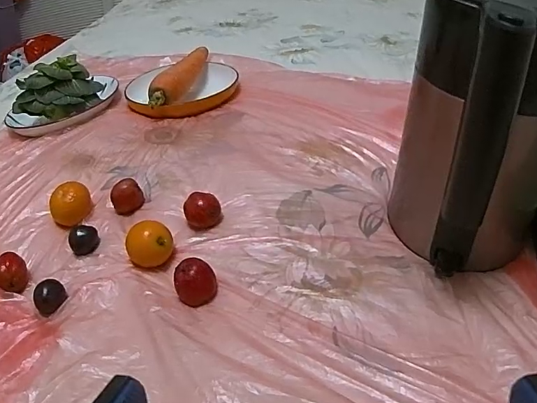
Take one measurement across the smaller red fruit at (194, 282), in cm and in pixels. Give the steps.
True size ≈ 3.6 cm
Opposite edges: (187, 258), (202, 305)
Size in pixels = √((202 − 187)² + (305 − 258)²) = 49 px
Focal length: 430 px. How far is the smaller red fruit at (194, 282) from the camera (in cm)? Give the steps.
Distance = focal length × true size / size in pixels = 430 × 3.6 / 49 = 31.6 cm
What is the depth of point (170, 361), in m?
0.258
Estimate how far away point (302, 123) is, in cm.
51.5
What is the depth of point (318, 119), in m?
0.521
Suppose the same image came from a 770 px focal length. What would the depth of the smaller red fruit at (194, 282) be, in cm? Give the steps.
Distance = focal length × true size / size in pixels = 770 × 3.6 / 49 = 56.6 cm
